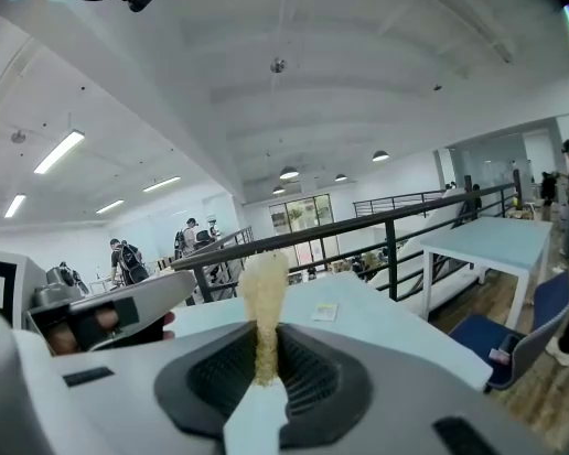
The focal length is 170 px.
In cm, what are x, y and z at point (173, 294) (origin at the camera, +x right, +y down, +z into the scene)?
(-9.3, 5.5, 11.5)

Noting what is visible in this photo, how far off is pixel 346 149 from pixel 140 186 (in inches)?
292.24

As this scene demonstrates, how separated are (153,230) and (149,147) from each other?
2.755m

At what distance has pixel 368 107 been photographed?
387.0 cm

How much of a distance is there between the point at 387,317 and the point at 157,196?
6.414 meters

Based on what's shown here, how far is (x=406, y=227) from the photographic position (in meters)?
4.685

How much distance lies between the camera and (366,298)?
1.988 ft

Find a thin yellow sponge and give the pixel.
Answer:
[262, 285]

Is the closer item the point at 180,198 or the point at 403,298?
the point at 403,298

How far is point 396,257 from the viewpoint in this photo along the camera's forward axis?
1.173 metres

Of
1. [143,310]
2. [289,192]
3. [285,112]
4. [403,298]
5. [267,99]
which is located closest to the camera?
[143,310]

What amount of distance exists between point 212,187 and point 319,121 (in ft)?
12.360

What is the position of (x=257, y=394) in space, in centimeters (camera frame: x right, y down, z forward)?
(-5.7, 40.0, 28.2)

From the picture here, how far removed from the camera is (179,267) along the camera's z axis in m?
0.932

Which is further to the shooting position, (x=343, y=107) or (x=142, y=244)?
(x=142, y=244)

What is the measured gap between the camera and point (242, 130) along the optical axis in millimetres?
3962

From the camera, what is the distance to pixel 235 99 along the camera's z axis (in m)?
2.854

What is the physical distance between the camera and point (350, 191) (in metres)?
7.074
